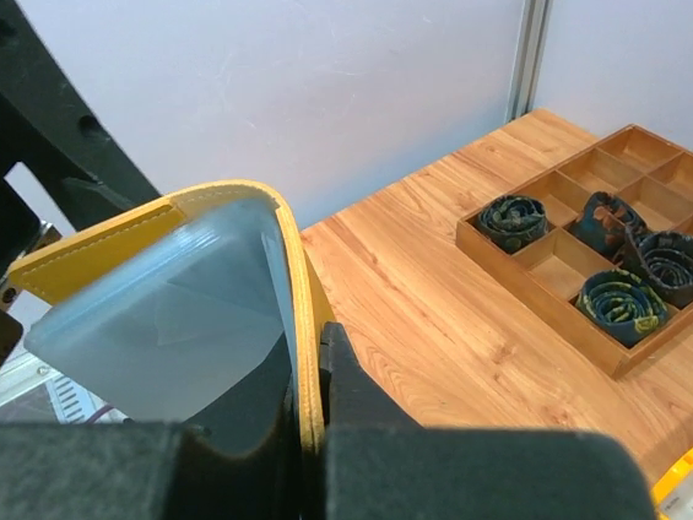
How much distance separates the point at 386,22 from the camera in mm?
686

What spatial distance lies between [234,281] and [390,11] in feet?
2.050

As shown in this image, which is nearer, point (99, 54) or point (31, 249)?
point (31, 249)

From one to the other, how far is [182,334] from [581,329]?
1.696 feet

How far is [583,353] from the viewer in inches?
23.12

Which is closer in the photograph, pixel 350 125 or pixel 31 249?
pixel 31 249

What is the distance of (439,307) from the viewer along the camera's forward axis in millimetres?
650

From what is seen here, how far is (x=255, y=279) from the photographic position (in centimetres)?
15.2

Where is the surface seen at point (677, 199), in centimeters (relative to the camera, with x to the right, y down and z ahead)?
(44.1, -8.1, 70.3)

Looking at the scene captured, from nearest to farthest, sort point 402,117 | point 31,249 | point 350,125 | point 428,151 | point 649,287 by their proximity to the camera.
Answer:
point 31,249, point 649,287, point 350,125, point 402,117, point 428,151

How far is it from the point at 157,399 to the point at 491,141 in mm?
796

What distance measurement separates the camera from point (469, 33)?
30.75 inches

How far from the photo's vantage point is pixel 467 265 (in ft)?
2.272

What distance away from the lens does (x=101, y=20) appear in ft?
1.615

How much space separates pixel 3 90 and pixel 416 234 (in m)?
0.630

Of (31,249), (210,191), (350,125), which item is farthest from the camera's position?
(350,125)

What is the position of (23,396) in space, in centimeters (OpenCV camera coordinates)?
(-37.7, 16.0, 60.5)

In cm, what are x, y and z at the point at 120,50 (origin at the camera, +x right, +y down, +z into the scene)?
(-22.3, -20.6, 51.7)

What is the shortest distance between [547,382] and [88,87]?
1.851 feet

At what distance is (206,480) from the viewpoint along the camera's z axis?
0.041 m

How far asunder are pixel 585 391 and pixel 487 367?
10.3 centimetres

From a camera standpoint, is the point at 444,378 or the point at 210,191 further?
the point at 444,378

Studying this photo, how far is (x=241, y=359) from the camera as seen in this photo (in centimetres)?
17.8
